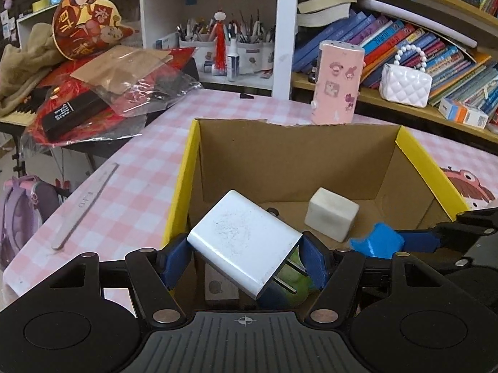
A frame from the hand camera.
What would you say the width of the white square plug adapter at [241, 241] is in cm? Just the number. 4.9
From the camera's point of view, is the white square plug adapter at [241, 241] or the pink checked tablecloth at [130, 183] farther away? pink checked tablecloth
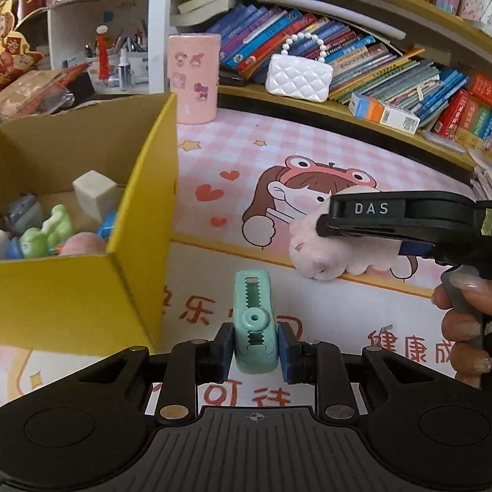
From the camera's point of view, is the pink sticker-covered cup at [192, 78] or the yellow cardboard box at [68, 295] farther away? pink sticker-covered cup
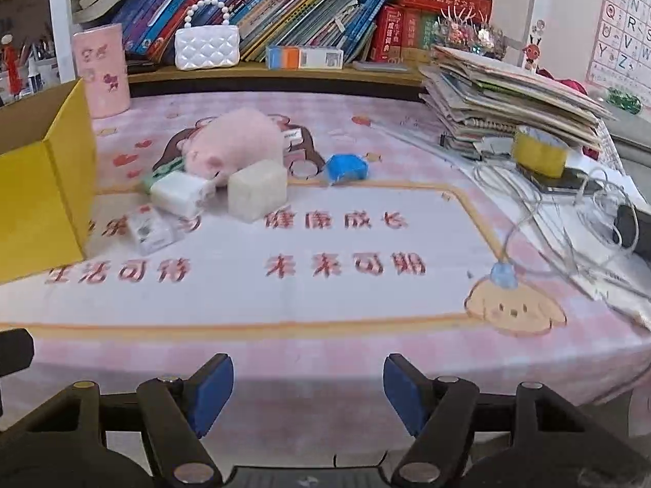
From the camera's point of view, is the pink cup at [101, 73] or the small white packet at [148, 230] farther away? pink cup
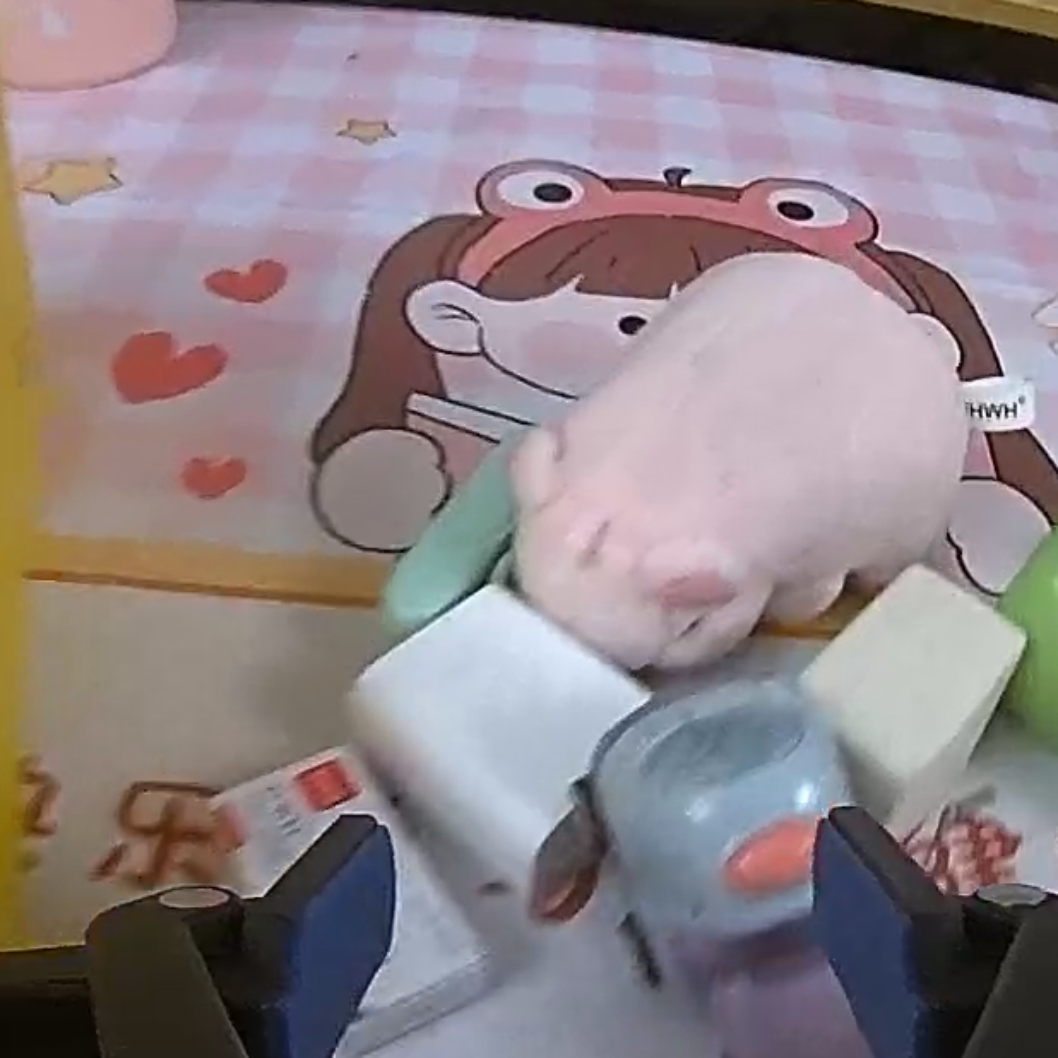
From the camera's point of view, is the pink plush pig at [748, 447] or the pink cartoon mat at [839, 98] farther away? pink cartoon mat
